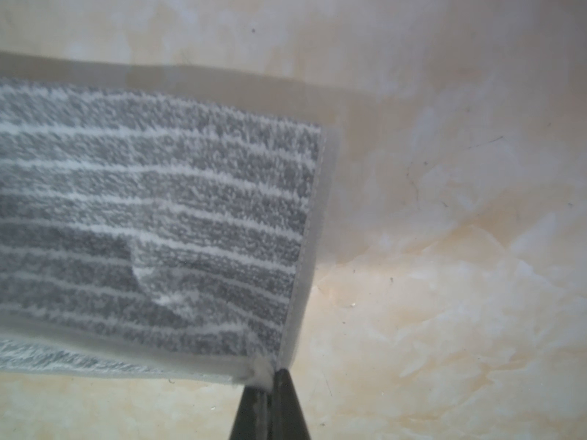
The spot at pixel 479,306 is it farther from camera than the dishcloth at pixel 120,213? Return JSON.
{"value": true}
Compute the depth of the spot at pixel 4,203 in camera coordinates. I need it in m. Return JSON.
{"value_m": 0.089}
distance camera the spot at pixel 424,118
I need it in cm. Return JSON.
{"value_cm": 11.5}
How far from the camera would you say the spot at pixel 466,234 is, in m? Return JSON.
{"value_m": 0.132}
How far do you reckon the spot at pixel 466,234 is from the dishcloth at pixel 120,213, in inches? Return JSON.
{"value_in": 6.4}
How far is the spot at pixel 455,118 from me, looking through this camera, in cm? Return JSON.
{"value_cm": 11.6}
